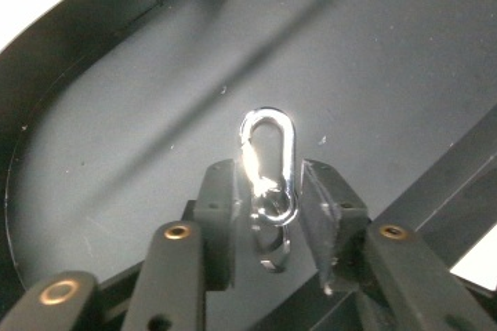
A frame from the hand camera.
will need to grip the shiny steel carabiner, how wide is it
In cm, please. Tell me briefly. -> That'd be about 2.0 centimeters.
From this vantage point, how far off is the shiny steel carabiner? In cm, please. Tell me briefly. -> Looks like 10.9 centimeters.
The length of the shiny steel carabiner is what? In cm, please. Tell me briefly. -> 4.9 centimeters or so.
